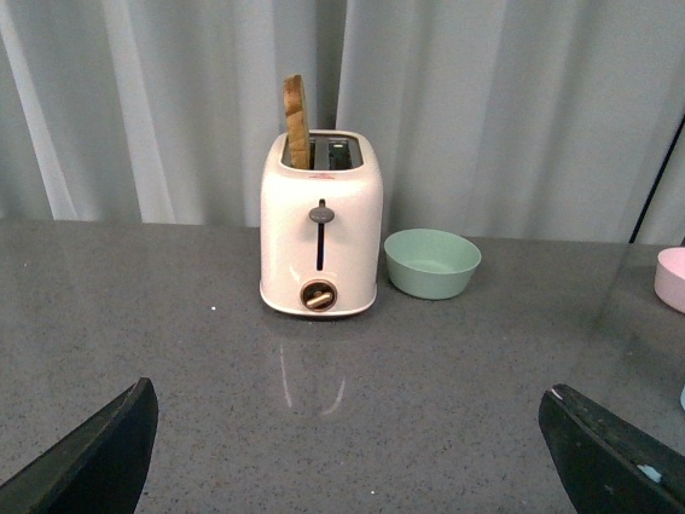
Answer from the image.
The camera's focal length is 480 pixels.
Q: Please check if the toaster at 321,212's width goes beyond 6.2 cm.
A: yes
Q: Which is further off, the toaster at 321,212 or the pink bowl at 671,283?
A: the pink bowl
